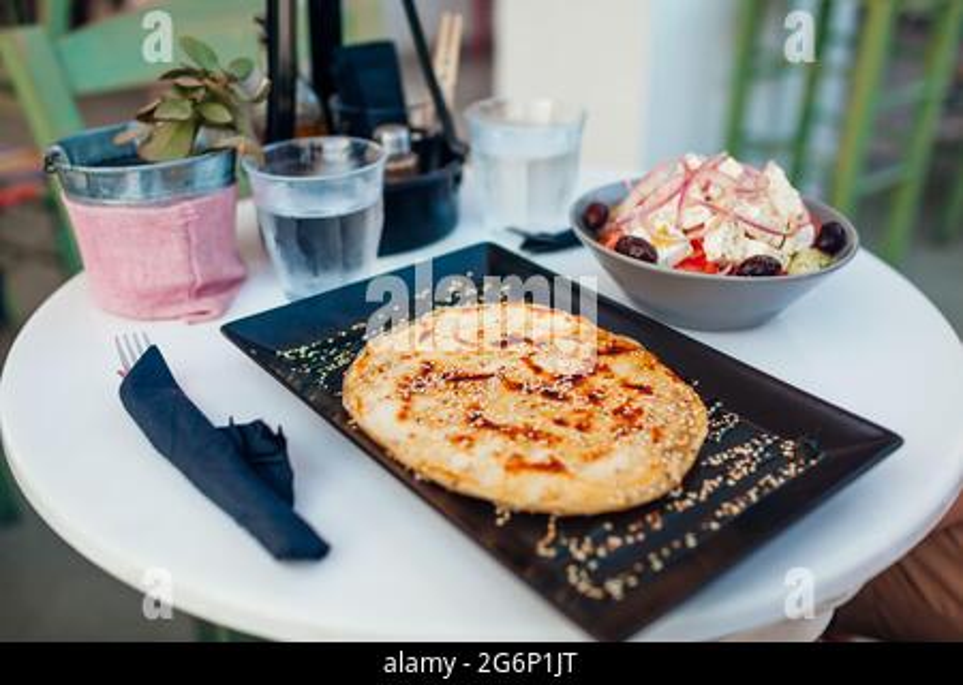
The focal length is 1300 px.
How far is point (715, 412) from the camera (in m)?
0.668
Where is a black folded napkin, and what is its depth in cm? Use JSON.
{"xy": [221, 459], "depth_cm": 62.3}
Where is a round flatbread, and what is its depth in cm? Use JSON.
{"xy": [527, 409], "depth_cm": 65.9}
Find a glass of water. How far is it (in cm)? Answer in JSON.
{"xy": [319, 210], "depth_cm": 77.3}
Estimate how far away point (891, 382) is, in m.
0.710
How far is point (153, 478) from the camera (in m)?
0.636
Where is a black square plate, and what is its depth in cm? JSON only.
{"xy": [628, 546], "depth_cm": 58.0}
